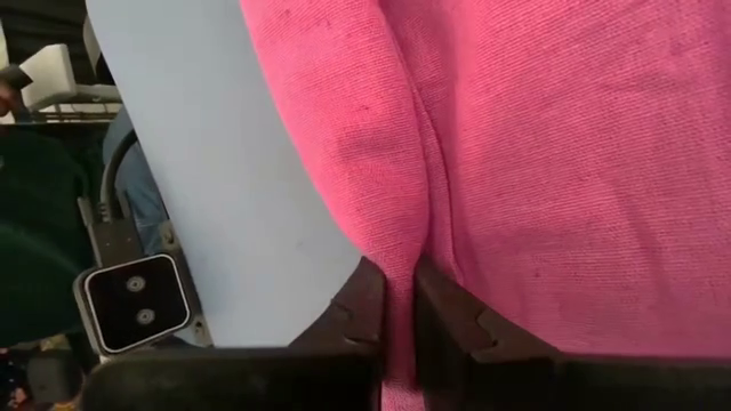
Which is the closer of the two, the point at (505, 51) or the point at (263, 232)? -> the point at (505, 51)
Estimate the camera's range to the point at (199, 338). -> 22.6 centimetres
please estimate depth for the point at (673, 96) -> 7.8 centimetres
